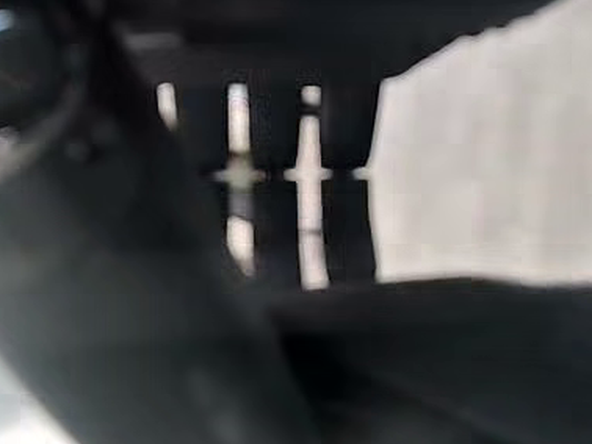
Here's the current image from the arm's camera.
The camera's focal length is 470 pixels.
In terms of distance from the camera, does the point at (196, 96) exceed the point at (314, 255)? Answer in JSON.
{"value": false}
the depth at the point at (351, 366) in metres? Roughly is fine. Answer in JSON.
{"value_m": 0.07}
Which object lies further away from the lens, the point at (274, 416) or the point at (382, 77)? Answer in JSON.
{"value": "point at (382, 77)"}
